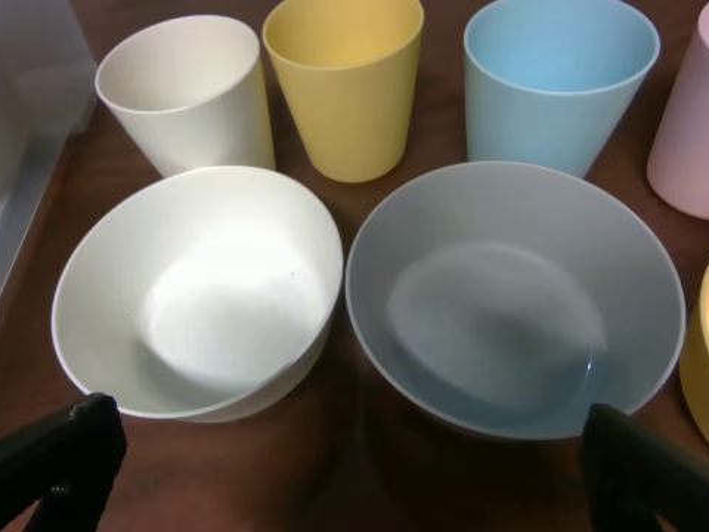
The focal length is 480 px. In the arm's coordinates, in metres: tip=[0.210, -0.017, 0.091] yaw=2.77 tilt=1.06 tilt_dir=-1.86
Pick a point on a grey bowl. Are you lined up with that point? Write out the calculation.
Grey bowl: pixel (514, 294)
Spot straight below the gripper: (382, 521)
Offset right in the image: about 0.065 m
Offset up in the image: about 0.094 m
Image right, in the arm's axes = (cos(yaw), sin(yaw)) = (cos(2.77), sin(2.77)) = (-0.932, 0.363)
Image up, in the arm's axes = (-sin(yaw), cos(yaw)) = (-0.363, -0.932)
Move = offset right * image right + offset up * image up = 0.065 * (-0.932, 0.363) + 0.094 * (-0.363, -0.932) = (-0.095, -0.064) m
Target = tip + move = (0.210, -0.017) + (-0.095, -0.064) = (0.115, -0.081) m
Distance to move = sqrt((-0.095)^2 + (-0.064)^2) = 0.115 m
Lined up (within 0.02 m)? 0.115 >= 0.02, so no
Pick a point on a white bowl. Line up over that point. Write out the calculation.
White bowl: pixel (203, 278)
Spot straight below the gripper: (382, 521)
Offset right in the image: about -0.089 m
Offset up in the image: about 0.113 m
Image right, in the arm's axes = (cos(yaw), sin(yaw)) = (cos(2.77), sin(2.77)) = (-0.932, 0.363)
Image up, in the arm's axes = (-sin(yaw), cos(yaw)) = (-0.363, -0.932)
Move = offset right * image right + offset up * image up = -0.089 * (-0.932, 0.363) + 0.113 * (-0.363, -0.932) = (0.042, -0.138) m
Target = tip + move = (0.210, -0.017) + (0.042, -0.138) = (0.252, -0.155) m
Distance to move = sqrt(0.042^2 + (-0.138)^2) = 0.144 m
Already lined up (within 0.02 m)? 0.144 >= 0.02, so no
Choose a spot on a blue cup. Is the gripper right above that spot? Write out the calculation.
Blue cup: pixel (560, 52)
Spot straight below the gripper: (382, 521)
Offset right in the image: about 0.099 m
Offset up in the image: about 0.193 m
Image right, in the arm's axes = (cos(yaw), sin(yaw)) = (cos(2.77), sin(2.77)) = (-0.932, 0.363)
Image up, in the arm's axes = (-sin(yaw), cos(yaw)) = (-0.363, -0.932)
Move = offset right * image right + offset up * image up = 0.099 * (-0.932, 0.363) + 0.193 * (-0.363, -0.932) = (-0.162, -0.144) m
Target = tip + move = (0.210, -0.017) + (-0.162, -0.144) = (0.048, -0.161) m
Distance to move = sqrt((-0.162)^2 + (-0.144)^2) = 0.217 m
Lined up (within 0.02 m)? 0.217 >= 0.02, so no
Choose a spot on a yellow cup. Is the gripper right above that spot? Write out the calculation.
Yellow cup: pixel (343, 45)
Spot straight below the gripper: (382, 521)
Offset right in the image: about -0.009 m
Offset up in the image: about 0.226 m
Image right, in the arm's axes = (cos(yaw), sin(yaw)) = (cos(2.77), sin(2.77)) = (-0.932, 0.363)
Image up, in the arm's axes = (-sin(yaw), cos(yaw)) = (-0.363, -0.932)
Move = offset right * image right + offset up * image up = -0.009 * (-0.932, 0.363) + 0.226 * (-0.363, -0.932) = (-0.074, -0.214) m
Target = tip + move = (0.210, -0.017) + (-0.074, -0.214) = (0.136, -0.231) m
Distance to move = sqrt((-0.074)^2 + (-0.214)^2) = 0.226 m
Lined up (within 0.02 m)? 0.226 >= 0.02, so no
